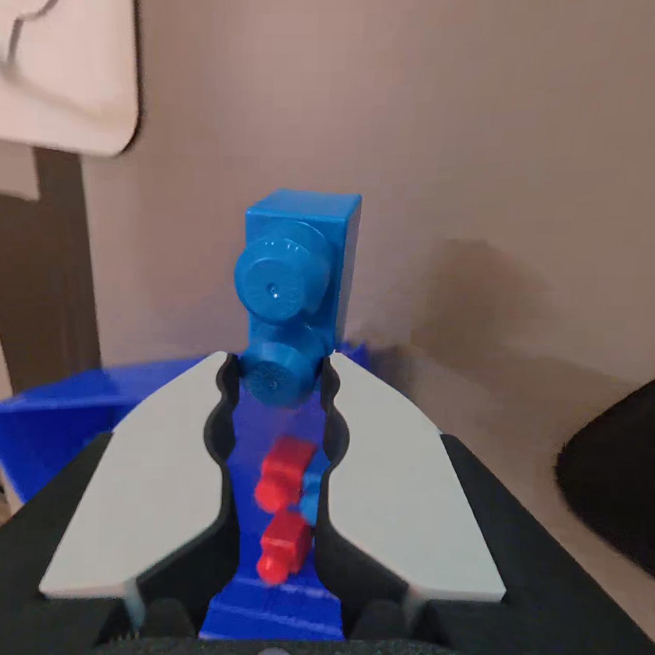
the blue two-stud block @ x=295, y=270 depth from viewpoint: 118 millimetres.
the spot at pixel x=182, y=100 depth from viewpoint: 275 millimetres.
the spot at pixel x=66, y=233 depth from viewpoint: 333 millimetres.
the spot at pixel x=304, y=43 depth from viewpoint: 248 millimetres.
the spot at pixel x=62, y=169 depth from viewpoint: 316 millimetres.
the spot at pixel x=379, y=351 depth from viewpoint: 286 millimetres.
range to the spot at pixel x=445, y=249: 257 millimetres.
